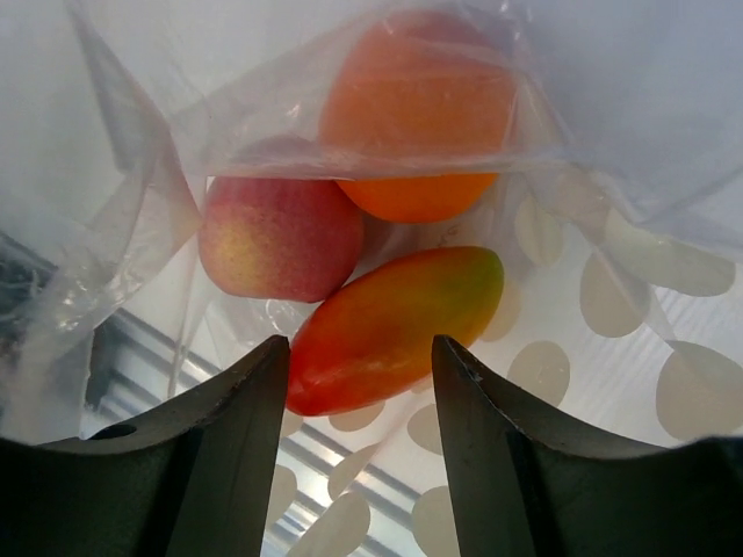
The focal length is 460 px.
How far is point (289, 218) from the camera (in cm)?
17.7
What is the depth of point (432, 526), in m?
0.257
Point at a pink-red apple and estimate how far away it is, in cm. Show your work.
Location: (280, 238)
Edges: (197, 237), (362, 242)
Span in pixels = sqrt((362 - 197)^2 + (242 - 237)^2) = 165 px
True span: about 6.8 cm
Depth = focal length * true span / span in pixels = 460 * 6.8 / 165 = 19.0 cm
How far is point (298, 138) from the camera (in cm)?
22.3
